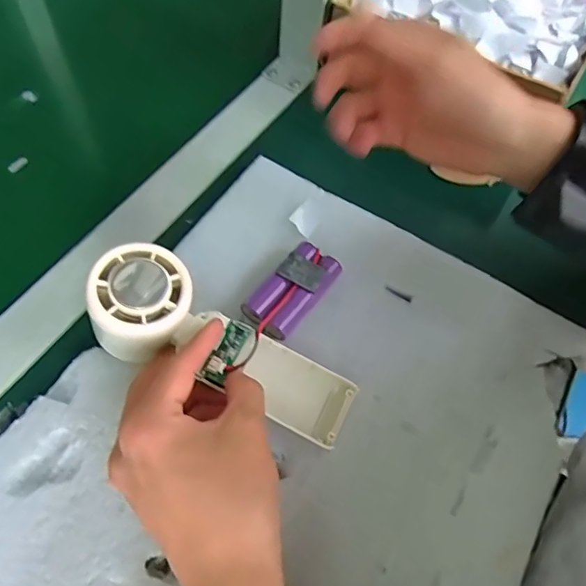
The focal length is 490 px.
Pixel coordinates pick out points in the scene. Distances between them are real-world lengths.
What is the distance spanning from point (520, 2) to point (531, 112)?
0.211 metres

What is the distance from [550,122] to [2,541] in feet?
1.205

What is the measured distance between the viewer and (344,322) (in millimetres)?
333

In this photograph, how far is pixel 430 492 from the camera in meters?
0.281

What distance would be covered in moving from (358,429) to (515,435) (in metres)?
0.094

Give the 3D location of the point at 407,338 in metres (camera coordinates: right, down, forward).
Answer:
(0.077, 0.030, 0.331)

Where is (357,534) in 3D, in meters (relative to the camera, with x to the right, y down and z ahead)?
(0.035, 0.131, 0.270)

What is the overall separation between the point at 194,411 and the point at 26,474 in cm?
9.6

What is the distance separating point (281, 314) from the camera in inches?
12.28

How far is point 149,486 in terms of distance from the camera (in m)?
0.214

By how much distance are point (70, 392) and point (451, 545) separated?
0.233 meters

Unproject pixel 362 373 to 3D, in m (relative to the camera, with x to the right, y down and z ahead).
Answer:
(0.044, 0.052, 0.316)

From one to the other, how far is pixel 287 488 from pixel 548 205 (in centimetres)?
21.5

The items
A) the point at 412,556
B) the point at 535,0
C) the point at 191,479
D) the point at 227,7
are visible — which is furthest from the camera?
the point at 227,7

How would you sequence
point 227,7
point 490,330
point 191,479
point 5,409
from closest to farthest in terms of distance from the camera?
point 191,479 < point 5,409 < point 490,330 < point 227,7

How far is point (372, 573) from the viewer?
261 mm

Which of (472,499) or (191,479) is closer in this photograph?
(191,479)

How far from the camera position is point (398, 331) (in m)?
0.333

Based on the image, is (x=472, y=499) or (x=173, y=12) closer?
(x=472, y=499)

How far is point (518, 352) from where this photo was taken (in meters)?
0.331

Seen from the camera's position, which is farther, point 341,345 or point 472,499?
point 341,345

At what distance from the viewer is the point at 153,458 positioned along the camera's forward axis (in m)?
0.217

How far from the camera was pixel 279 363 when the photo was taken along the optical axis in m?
0.299
